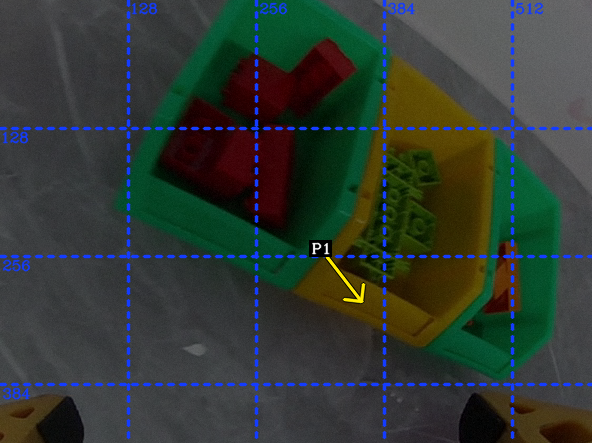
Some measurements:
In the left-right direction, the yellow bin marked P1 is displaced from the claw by 2.2 inches to the right.
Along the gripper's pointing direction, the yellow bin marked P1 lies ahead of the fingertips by 6.5 inches.
